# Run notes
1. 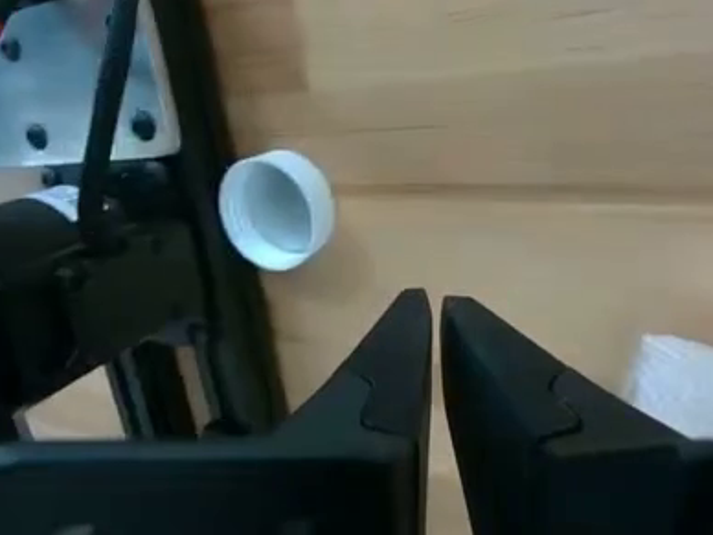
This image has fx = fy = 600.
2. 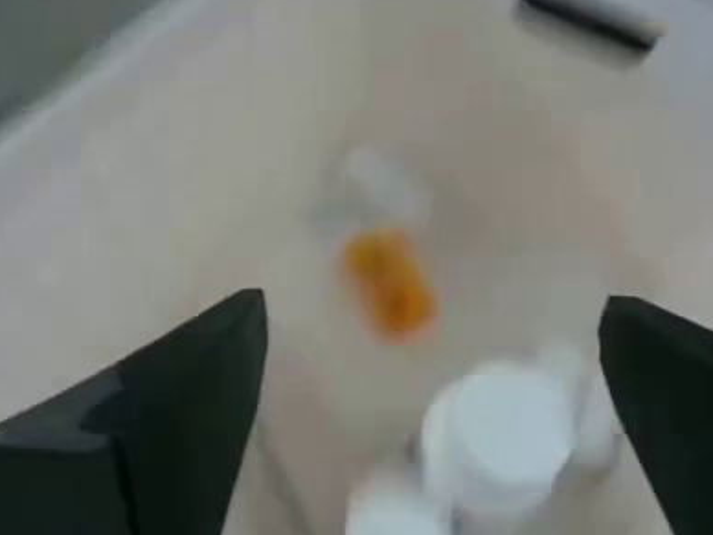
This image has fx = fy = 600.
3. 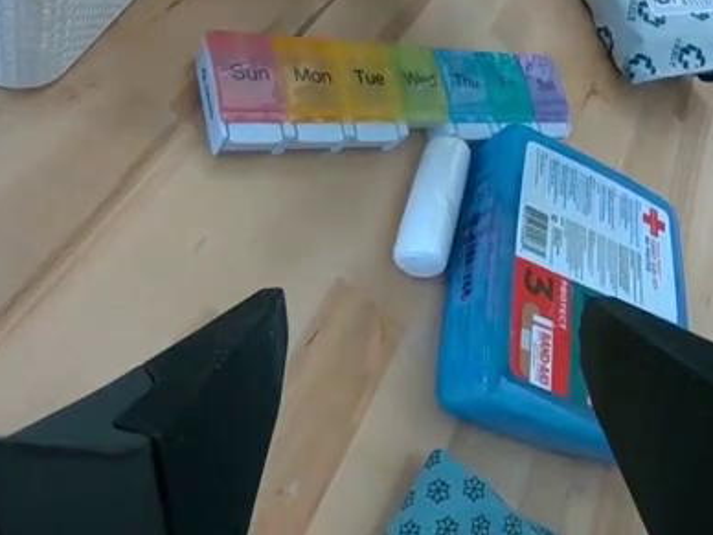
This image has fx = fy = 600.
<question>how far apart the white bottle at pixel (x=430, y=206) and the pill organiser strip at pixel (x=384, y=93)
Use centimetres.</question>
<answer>about 6.5 cm</answer>
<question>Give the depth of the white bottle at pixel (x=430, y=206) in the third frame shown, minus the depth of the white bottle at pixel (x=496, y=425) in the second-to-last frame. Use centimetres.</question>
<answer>6.3 cm</answer>
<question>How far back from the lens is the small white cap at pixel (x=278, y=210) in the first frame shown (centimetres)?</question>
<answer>about 19.3 cm</answer>
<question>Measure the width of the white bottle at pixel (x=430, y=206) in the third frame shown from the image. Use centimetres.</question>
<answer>about 2.7 cm</answer>
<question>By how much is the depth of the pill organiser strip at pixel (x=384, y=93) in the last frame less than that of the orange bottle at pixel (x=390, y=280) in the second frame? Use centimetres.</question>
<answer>8.3 cm</answer>
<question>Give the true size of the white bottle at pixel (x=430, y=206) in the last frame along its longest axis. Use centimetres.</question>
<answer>about 8.0 cm</answer>
